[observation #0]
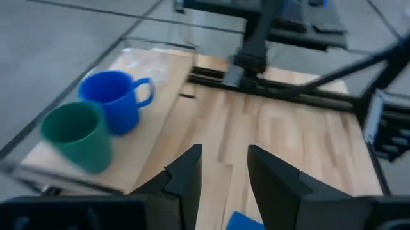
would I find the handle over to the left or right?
left

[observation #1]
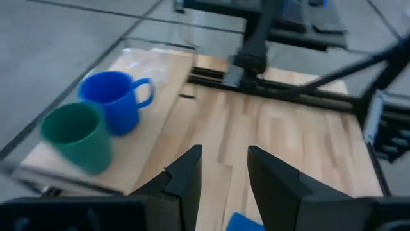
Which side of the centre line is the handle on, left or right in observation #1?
left

